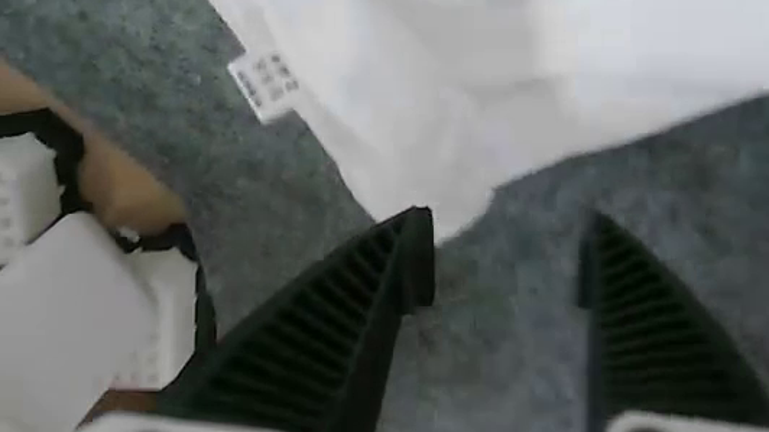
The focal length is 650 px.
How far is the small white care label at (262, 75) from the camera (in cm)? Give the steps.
Actual size ~ 1.8 cm
Edges: (249, 54), (286, 113)
Size in pixels = sqrt((286 - 249)**2 + (113 - 54)**2) = 70 px
Distance = focal length * actual size / size in pixels = 650 * 1.8 / 70 = 16.7 cm
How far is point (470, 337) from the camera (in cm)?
19.0
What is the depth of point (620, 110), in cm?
15.0
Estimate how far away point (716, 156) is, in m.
0.150
